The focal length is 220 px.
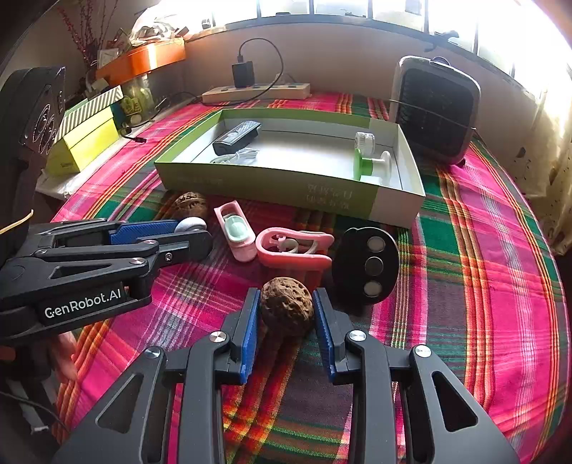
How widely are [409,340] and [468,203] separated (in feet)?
0.588

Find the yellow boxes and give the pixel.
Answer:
[83, 142]

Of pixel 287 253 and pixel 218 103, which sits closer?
pixel 287 253

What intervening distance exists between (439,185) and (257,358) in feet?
0.803

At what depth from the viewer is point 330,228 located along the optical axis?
6.42 inches

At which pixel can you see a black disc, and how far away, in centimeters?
(365, 266), 11.5 centimeters

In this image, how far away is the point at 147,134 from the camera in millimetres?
345

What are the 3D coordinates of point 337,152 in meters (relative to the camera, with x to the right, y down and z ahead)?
(0.060, -0.098, 0.232)

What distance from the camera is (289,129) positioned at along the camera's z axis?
0.874 feet

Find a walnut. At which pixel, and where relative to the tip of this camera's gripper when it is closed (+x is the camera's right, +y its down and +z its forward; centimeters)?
[286, 306], offset (0.0, -0.5, -2.9)

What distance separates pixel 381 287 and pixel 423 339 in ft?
0.149

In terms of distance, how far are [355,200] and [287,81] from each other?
484 millimetres

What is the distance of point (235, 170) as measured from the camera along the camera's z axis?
16.3 centimetres

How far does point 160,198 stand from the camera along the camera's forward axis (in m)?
0.201

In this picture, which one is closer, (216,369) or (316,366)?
(216,369)

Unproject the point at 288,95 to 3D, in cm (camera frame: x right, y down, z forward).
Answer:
(0.9, -30.5, 39.4)

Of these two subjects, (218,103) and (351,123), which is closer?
(351,123)

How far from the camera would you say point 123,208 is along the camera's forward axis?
19.8 cm

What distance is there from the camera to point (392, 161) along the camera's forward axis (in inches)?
8.70

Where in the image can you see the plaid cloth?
[482, 285]

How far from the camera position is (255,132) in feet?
0.811
